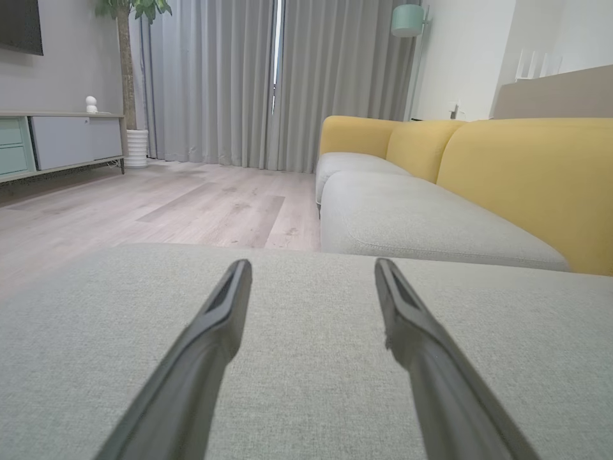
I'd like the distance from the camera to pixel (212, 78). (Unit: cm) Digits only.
353.7

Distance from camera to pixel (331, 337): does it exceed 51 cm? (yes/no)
no

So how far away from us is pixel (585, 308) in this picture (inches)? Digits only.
15.0

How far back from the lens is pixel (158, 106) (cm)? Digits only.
362.3

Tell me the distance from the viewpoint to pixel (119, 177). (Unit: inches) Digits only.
104.2

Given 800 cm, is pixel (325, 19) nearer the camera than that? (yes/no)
yes

